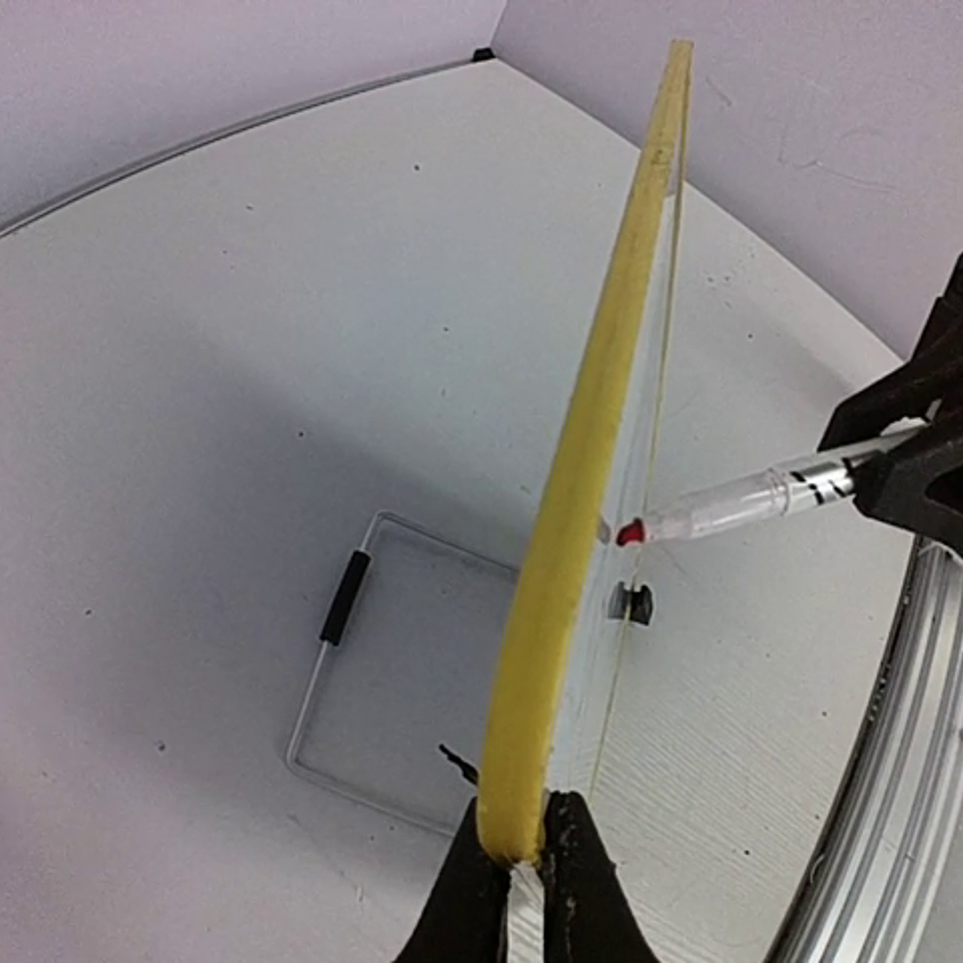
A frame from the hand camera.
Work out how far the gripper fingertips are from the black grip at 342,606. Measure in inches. It measures 10.8 inches.
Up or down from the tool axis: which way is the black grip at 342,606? It's down in the gripper's frame.
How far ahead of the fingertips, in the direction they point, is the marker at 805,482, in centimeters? The marker at 805,482: 4.6 centimeters.
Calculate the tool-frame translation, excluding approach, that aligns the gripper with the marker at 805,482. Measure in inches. Move 2.0 inches to the right and 1.3 inches up.
